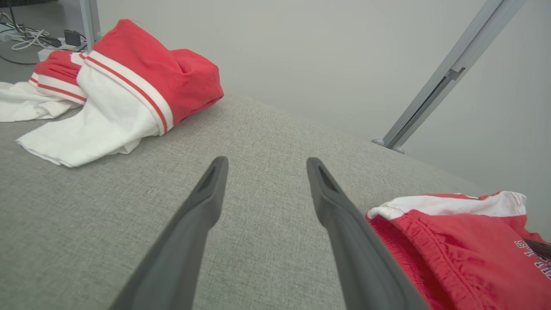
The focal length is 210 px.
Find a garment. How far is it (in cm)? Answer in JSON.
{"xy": [150, 84], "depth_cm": 19.4}
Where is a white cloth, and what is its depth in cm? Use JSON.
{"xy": [104, 131], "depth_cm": 18.3}
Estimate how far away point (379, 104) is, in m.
0.591
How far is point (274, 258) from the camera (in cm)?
15.5
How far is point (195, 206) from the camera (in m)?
0.073
